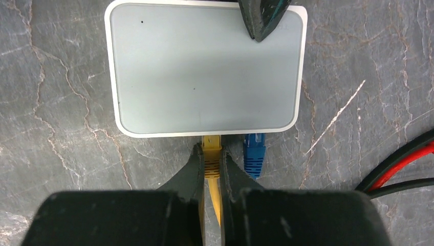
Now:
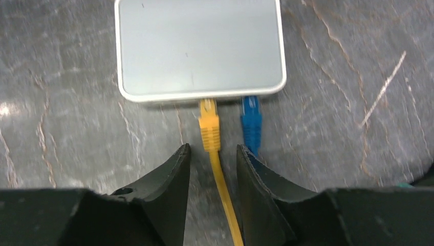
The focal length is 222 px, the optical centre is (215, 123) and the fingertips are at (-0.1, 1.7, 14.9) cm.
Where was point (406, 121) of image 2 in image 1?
[348, 148]
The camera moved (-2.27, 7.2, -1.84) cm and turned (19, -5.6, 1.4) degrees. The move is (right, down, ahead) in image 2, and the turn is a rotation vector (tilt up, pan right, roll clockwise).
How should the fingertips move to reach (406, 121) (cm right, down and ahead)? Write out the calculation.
In image 1: (348, 148)
Lens distortion: small
Without the rotation = (348, 148) rotated by (-19, 5.6, -1.4) degrees = (397, 229)
Parallax in y = 229 − 121 = 108 px
Pixels from centre = 229 − 123 = 106 px
Depth = (focal length × move down − pixels from centre × move ahead) / parallax = (222 × 7.2 − 106 × (-1.84)) / 108 = (1598.4 − (-195.04)) / 108 = 1793.44 / 108 = 16.6 cm
Right of the camera = (x − centre x) × depth / focal length = (406 − 215) × 16.6 / 222 = 14.3 cm
Down from the camera = (y − centre y) × depth / focal length = (121 − 123) × 16.6 / 222 = -0.1 cm
From the fingertips = (right, down, depth) − fingertips = (14.3, -0.1, 16.6) − (-0.1, 1.7, 14.9) = (14.4, -1.8, 1.7) cm
Would the fingertips close on that exact spot? no
